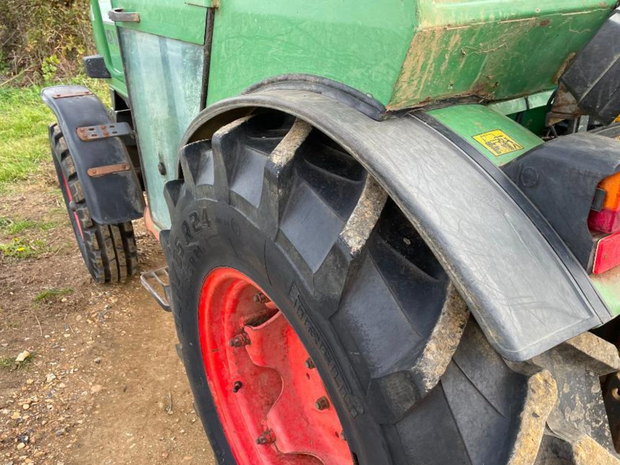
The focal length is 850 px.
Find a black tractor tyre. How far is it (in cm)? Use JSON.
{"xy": [89, 234], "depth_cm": 378.2}
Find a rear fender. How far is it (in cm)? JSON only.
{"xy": [453, 220], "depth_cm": 172.9}
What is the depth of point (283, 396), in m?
2.594
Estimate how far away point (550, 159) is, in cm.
177.3
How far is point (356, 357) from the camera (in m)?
1.839
